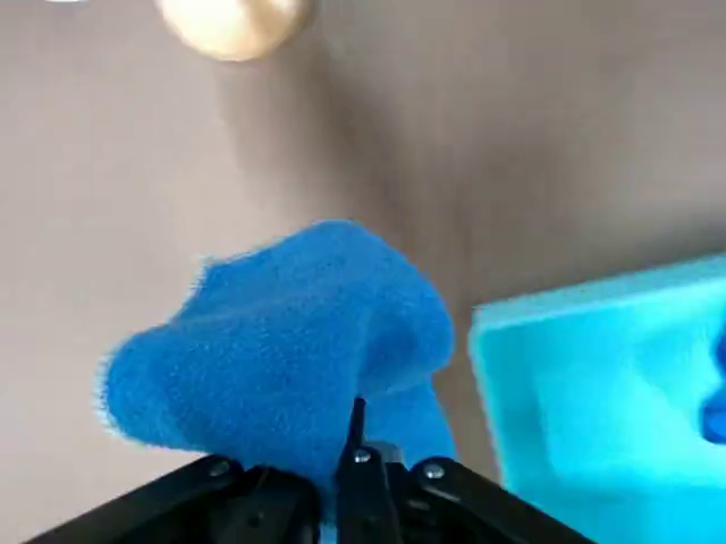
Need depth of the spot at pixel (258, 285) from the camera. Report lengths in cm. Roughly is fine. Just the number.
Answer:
13
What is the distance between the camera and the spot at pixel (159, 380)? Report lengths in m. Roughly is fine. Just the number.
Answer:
0.10
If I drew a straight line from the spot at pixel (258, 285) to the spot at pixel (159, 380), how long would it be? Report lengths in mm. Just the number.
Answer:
41
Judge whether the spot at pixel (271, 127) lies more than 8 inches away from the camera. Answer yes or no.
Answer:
yes
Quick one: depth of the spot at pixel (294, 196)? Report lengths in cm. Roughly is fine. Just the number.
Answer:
43
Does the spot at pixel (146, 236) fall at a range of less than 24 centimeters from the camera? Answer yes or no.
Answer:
no
